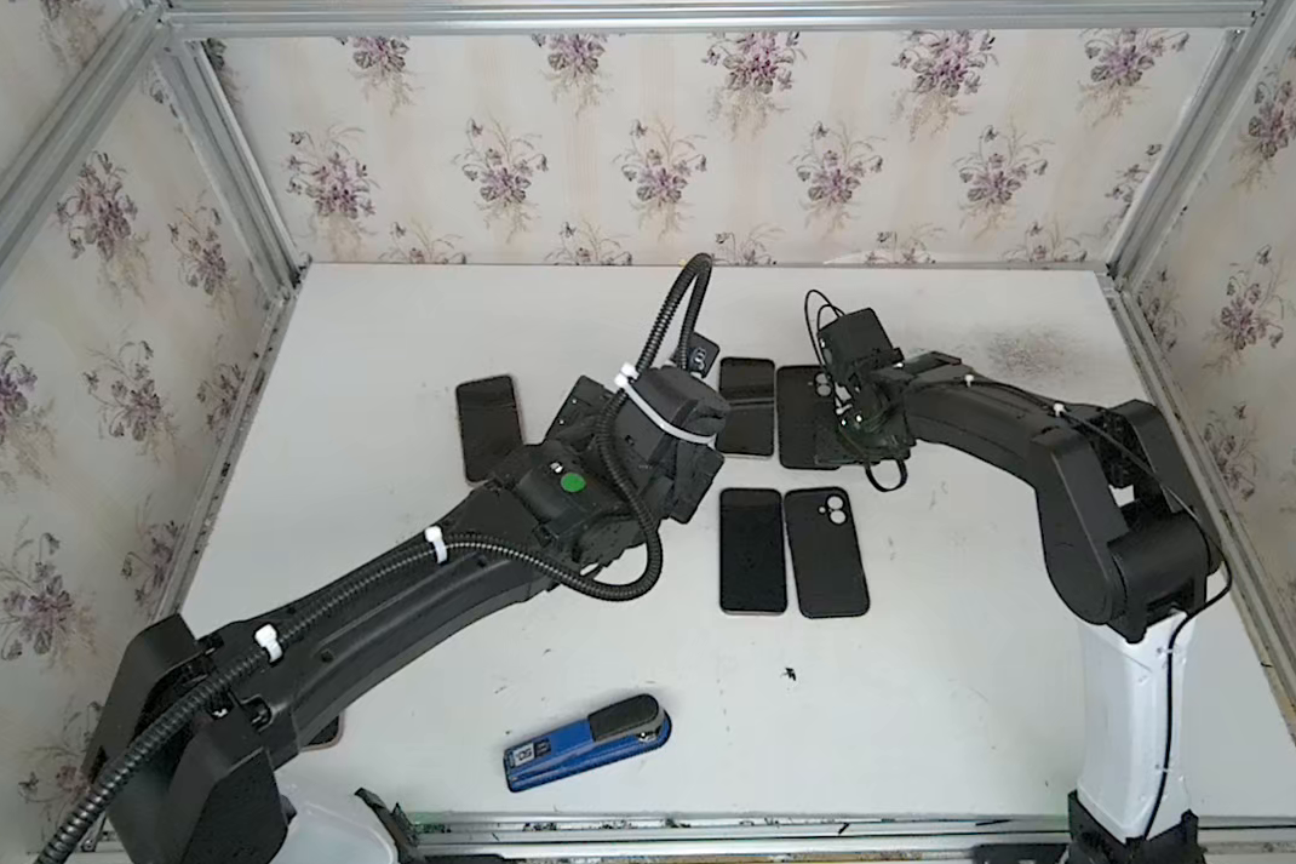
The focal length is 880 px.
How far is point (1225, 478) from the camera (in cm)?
108.6
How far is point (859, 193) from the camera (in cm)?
121.8
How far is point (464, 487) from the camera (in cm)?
100.7
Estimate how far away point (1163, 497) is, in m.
0.572
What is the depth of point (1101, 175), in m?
1.194
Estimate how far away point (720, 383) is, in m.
1.103
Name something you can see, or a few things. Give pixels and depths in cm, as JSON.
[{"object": "blue black stapler", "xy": [638, 722], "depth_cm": 78.7}]
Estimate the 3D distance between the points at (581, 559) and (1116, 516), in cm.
33.9
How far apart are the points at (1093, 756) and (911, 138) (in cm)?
77.0
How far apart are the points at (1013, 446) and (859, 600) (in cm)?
35.0
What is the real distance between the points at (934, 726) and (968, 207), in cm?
70.3
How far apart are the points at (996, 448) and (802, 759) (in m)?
0.365
